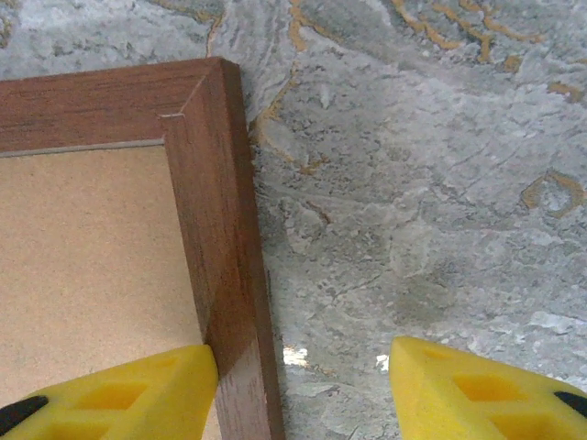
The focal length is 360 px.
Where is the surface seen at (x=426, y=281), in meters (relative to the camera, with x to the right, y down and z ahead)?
(0.036, 0.017, 0.098)

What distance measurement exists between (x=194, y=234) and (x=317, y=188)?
1.28 inches

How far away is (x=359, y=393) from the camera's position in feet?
0.362

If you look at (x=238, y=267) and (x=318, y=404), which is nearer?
(x=238, y=267)

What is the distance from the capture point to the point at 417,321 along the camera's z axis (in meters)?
0.101

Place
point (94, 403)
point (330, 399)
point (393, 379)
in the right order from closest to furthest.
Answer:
point (94, 403)
point (393, 379)
point (330, 399)

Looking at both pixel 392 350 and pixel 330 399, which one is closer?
pixel 392 350

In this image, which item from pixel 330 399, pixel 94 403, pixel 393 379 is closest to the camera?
pixel 94 403

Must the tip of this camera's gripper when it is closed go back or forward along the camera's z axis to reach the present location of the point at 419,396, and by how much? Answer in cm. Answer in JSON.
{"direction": "back", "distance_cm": 2.1}

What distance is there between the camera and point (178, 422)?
72 millimetres

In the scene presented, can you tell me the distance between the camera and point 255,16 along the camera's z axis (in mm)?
82

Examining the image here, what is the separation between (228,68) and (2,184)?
0.227 ft

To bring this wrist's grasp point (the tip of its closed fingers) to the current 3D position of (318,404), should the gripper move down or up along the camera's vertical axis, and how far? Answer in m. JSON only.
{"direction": "down", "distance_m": 0.023}

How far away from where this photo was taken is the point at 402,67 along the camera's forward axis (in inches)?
3.24

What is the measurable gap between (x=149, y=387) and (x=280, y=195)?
5.2 cm

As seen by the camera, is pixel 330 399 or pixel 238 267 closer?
pixel 238 267

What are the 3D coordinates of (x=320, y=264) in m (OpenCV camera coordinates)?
(0.007, 0.012, 0.098)

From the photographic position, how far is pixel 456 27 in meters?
0.079

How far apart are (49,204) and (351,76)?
0.085m

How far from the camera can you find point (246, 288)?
8.6cm

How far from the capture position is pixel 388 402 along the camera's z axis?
11.0cm

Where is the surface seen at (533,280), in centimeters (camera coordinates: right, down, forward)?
(6.4, 1.6, 9.5)

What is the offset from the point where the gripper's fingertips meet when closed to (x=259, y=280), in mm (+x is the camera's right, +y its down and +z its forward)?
(-10, -20, 0)

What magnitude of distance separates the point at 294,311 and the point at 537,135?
0.077 meters

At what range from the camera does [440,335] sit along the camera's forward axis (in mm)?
102

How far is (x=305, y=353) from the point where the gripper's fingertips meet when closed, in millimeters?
15
